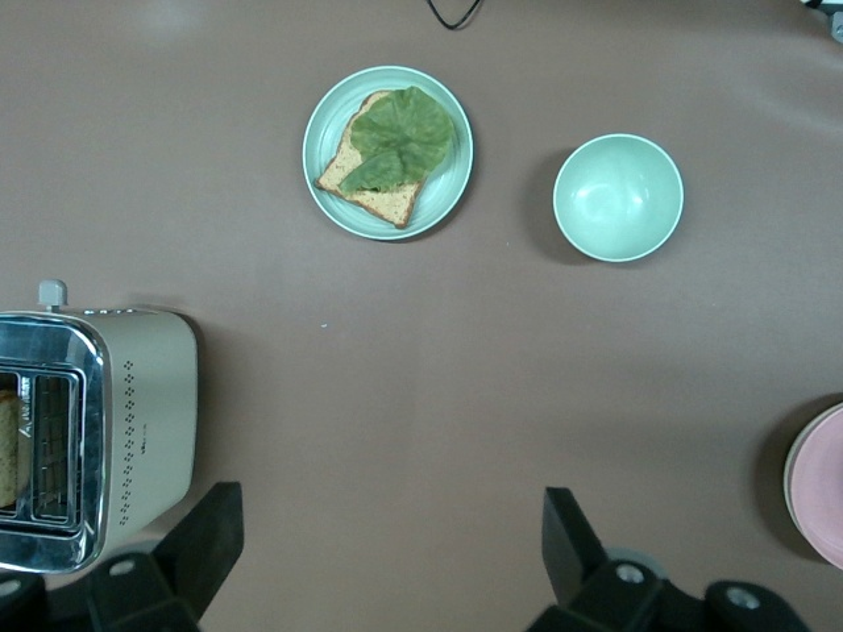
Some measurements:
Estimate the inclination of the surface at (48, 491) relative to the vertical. Roughly 73 degrees
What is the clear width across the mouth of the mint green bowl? Roughly 12 centimeters
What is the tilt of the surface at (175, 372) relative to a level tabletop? Roughly 90 degrees
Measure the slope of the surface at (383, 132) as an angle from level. Roughly 6 degrees
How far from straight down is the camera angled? Roughly 6 degrees
